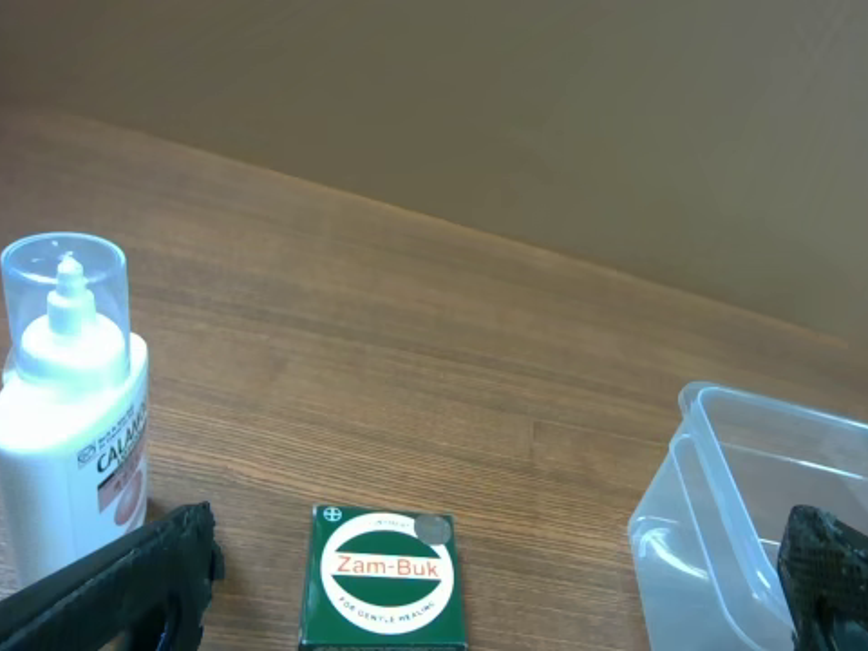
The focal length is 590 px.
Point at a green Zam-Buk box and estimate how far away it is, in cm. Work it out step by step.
Position in the image: (382, 586)
Endpoints: (306, 578), (460, 578)
Size in the image = 460 - 306 = 154 px
Actual size ≈ 6.3 cm
Distance = focal length * actual size / size in the image = 590 * 6.3 / 154 = 24.1 cm
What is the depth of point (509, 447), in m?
0.364
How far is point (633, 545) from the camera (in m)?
0.326
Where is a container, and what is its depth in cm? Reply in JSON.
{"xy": [767, 454], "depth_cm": 31.8}
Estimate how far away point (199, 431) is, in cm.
30.2
